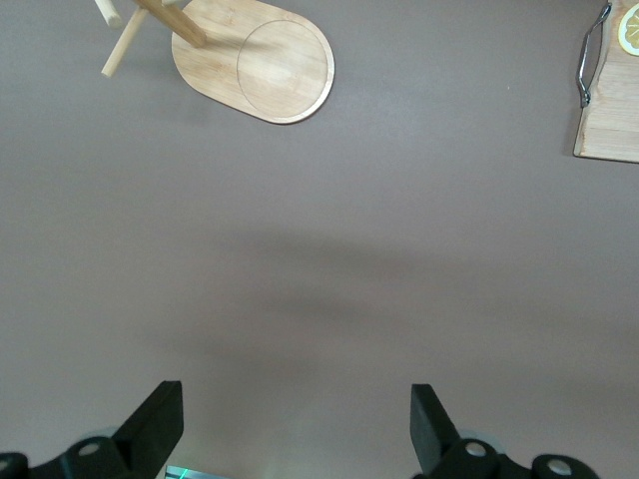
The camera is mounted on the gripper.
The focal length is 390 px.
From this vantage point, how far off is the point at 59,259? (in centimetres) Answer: 58.9 centimetres.
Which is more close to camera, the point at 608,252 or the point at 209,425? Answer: The point at 608,252.
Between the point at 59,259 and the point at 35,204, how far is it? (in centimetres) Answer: 8.9 centimetres.
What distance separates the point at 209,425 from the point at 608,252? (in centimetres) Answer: 65.2 centimetres.
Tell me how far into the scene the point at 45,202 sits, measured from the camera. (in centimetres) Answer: 57.1 centimetres.
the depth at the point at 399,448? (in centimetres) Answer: 61.1 centimetres.
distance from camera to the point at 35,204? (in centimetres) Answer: 57.3 centimetres.
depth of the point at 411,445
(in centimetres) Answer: 60.9 centimetres.
